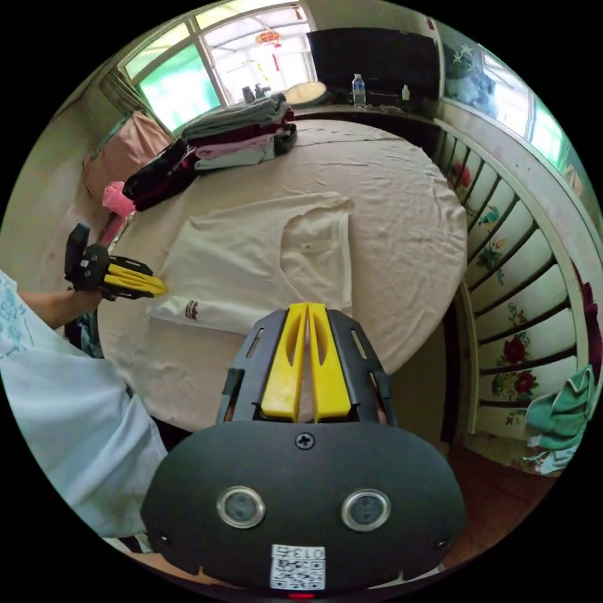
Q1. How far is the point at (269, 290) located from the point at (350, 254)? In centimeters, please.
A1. 17.0 centimeters.

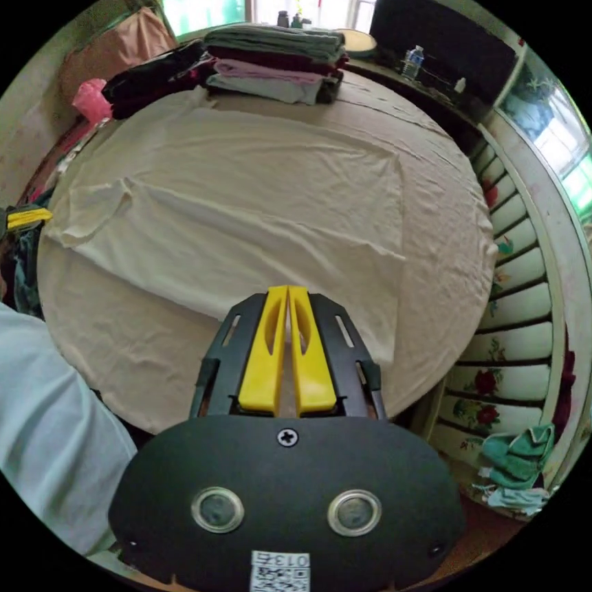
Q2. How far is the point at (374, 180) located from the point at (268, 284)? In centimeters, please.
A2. 31.8 centimeters.

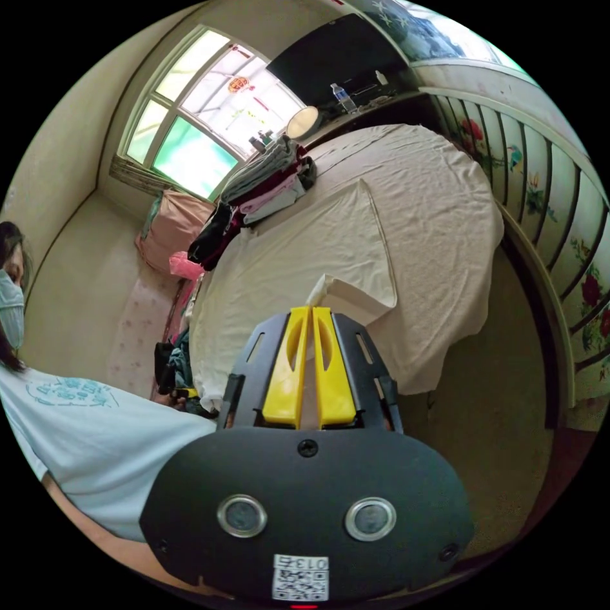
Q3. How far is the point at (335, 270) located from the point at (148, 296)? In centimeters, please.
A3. 353.0 centimeters.

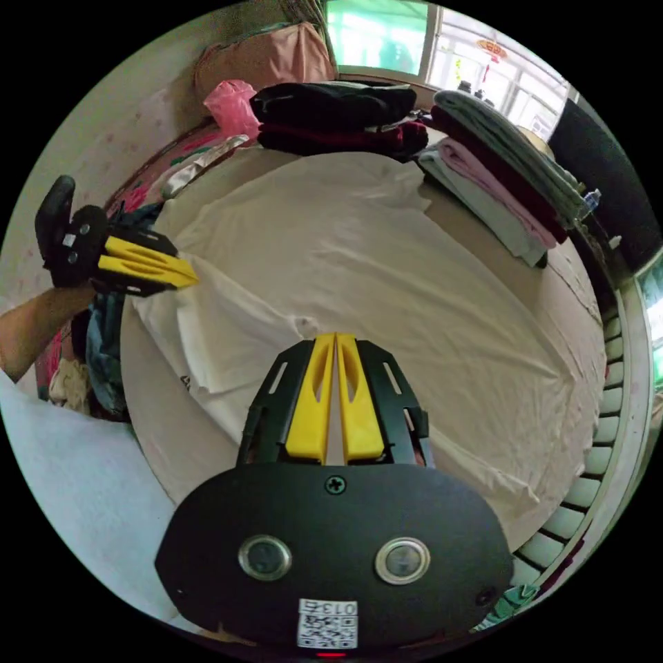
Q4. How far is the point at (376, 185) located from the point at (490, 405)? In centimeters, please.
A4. 50.2 centimeters.

